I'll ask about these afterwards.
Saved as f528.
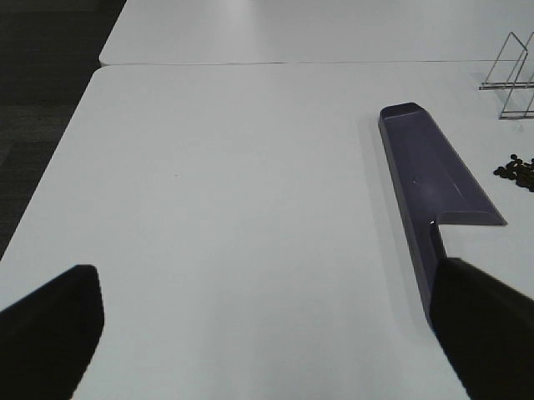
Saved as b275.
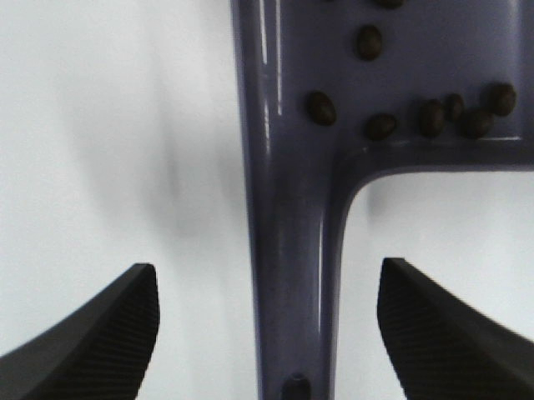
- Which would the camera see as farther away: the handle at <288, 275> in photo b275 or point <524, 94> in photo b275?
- the handle at <288, 275> in photo b275
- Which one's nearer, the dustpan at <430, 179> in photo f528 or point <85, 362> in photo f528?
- point <85, 362> in photo f528
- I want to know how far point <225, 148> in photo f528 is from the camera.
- 20.5 inches
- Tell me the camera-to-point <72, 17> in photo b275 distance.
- 4.7 inches
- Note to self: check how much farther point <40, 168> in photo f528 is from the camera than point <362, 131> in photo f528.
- 37.1 inches
